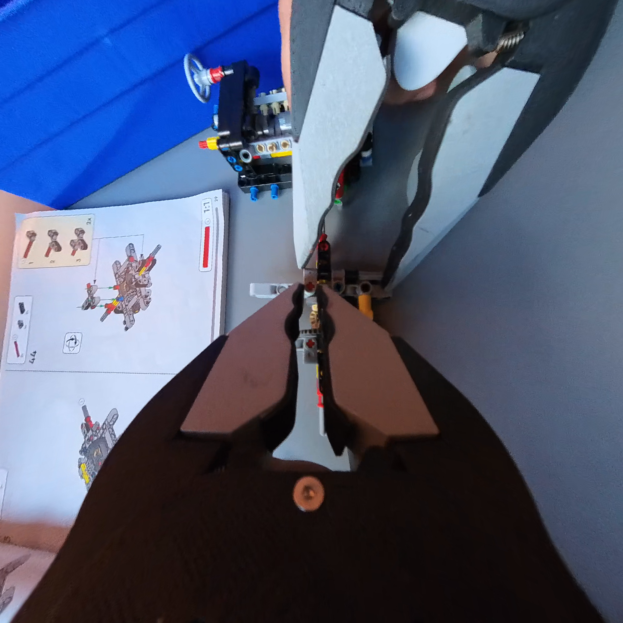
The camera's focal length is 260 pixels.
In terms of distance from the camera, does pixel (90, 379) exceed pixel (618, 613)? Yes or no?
Yes
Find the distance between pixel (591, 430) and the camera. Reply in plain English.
14.0 cm or so.
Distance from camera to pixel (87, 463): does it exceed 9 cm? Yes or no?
Yes
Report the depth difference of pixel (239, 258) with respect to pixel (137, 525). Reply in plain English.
Something like 14.7 cm.
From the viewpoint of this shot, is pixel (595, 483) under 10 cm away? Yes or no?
No
